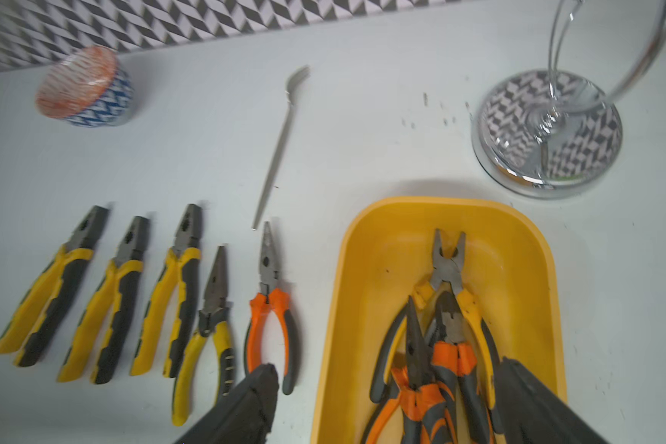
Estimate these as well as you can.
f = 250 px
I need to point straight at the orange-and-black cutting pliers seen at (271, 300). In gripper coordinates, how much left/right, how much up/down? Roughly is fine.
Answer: Aligning the claw with the orange-and-black cutting pliers seen at (271, 300) in the gripper frame takes 0.10 m to the left and 0.09 m down.
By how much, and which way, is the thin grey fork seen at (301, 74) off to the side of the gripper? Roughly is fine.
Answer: 0.11 m to the left to line up with the thin grey fork seen at (301, 74).
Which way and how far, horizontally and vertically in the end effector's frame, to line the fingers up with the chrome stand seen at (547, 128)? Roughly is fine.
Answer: Aligning the claw with the chrome stand seen at (547, 128) in the gripper frame takes 0.19 m to the right and 0.05 m up.
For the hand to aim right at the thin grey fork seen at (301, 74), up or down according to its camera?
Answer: In the picture, up.
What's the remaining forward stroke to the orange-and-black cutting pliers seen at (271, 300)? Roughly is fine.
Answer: Close to 0.14 m.
